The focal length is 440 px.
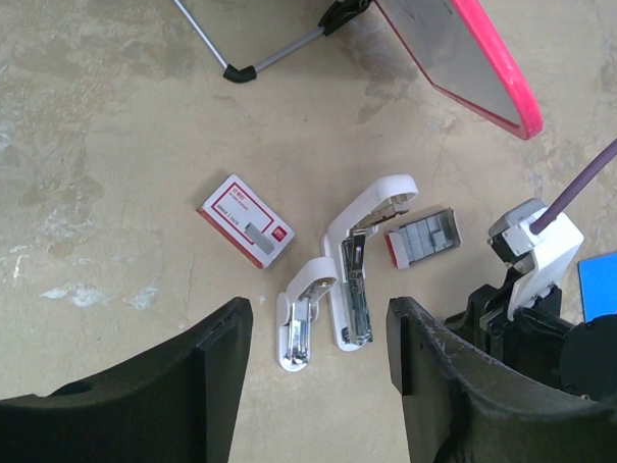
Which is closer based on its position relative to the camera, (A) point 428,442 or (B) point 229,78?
(A) point 428,442

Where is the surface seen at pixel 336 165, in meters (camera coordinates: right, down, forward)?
(0.025, -0.059, 0.391)

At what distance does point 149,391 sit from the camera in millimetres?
74

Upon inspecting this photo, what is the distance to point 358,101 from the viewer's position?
40.3 cm

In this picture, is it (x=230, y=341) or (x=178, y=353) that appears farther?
(x=230, y=341)

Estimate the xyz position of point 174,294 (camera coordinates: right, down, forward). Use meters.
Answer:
(-0.098, 0.046, 0.334)

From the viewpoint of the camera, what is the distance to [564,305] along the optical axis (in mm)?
505

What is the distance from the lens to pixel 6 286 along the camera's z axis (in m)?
0.295

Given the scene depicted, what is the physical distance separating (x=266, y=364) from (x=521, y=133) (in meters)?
0.277

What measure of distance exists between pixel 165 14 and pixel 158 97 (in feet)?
0.211

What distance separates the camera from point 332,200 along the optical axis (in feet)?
1.274

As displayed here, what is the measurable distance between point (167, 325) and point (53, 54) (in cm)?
20.2

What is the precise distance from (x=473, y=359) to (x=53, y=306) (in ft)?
0.972

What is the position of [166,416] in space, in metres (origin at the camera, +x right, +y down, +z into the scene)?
(-0.024, 0.032, 0.077)

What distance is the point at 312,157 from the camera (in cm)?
38.2

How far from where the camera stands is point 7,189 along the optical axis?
29.8 centimetres

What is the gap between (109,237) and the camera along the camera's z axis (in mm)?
319

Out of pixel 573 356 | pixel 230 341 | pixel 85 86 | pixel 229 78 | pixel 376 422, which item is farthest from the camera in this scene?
pixel 376 422

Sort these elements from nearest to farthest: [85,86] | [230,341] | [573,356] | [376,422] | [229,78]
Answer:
[230,341], [573,356], [85,86], [229,78], [376,422]

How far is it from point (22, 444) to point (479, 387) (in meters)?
0.065

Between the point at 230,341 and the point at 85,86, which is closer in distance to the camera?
the point at 230,341

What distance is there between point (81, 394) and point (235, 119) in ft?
1.017

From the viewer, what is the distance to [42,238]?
0.303 m
